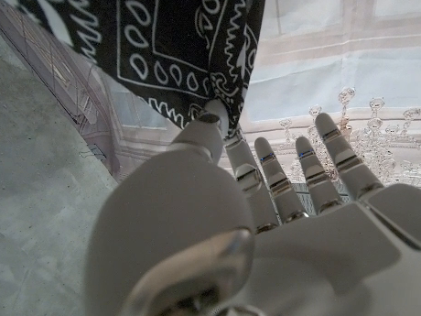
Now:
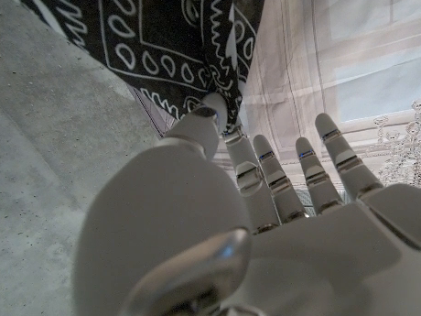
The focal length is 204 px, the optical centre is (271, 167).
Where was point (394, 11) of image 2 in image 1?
[281, 24]
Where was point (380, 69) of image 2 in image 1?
[278, 76]
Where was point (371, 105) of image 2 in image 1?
[275, 108]
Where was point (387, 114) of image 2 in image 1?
[290, 117]
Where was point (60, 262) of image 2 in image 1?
out of view
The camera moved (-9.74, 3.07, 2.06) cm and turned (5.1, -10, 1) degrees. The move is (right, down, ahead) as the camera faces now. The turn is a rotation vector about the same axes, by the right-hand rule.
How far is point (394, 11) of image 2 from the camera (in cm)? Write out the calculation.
In image 1: (281, 24)
Lens distortion: small, but non-square pixels can throw off triangulation
Estimated depth ≈ 26.0 cm
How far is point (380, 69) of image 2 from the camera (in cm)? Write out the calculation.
In image 1: (278, 76)
Lens distortion: small, but non-square pixels can throw off triangulation
Estimated depth ≈ 30.4 cm
